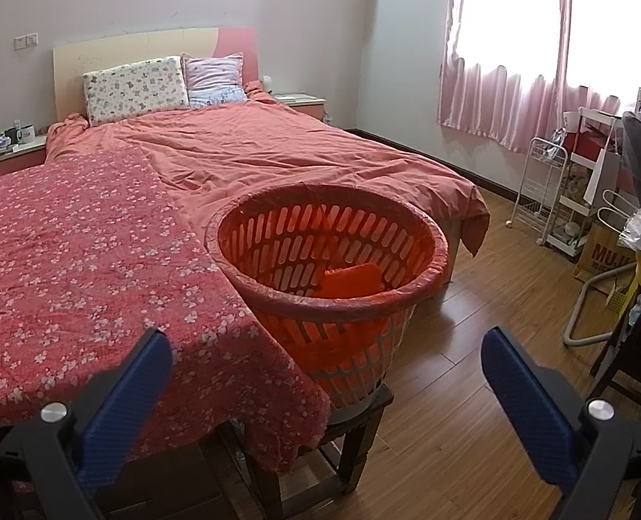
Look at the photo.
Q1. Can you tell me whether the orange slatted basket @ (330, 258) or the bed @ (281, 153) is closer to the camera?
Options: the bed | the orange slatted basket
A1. the orange slatted basket

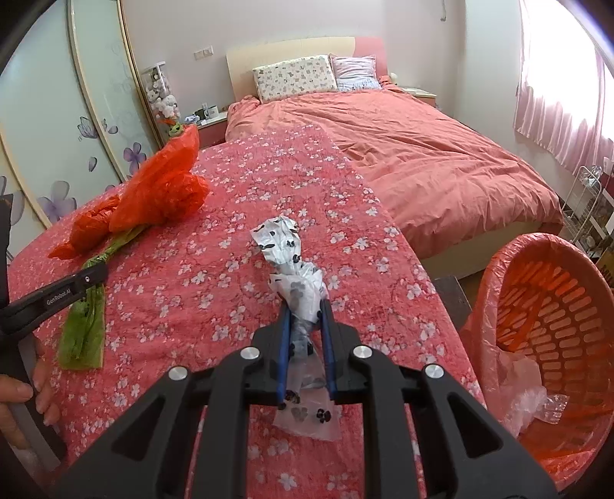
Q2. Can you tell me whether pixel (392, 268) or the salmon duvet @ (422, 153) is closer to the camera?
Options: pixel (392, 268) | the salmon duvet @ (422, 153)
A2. pixel (392, 268)

